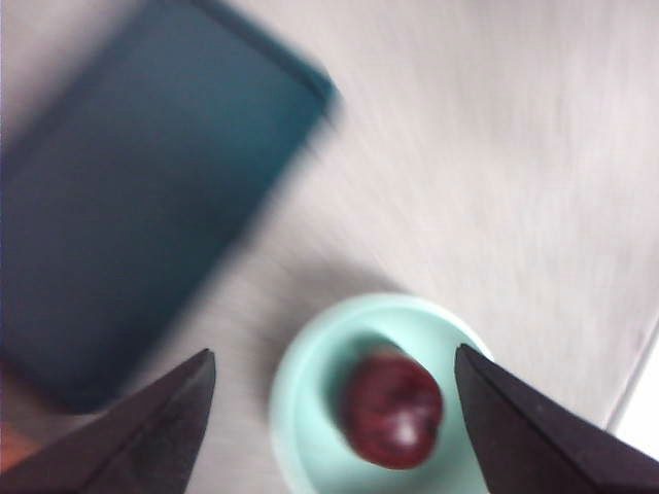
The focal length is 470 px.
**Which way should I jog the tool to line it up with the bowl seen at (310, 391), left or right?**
left

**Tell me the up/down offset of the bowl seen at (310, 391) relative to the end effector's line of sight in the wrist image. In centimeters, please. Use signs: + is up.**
-11.1

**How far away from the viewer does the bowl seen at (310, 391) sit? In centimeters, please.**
28.5

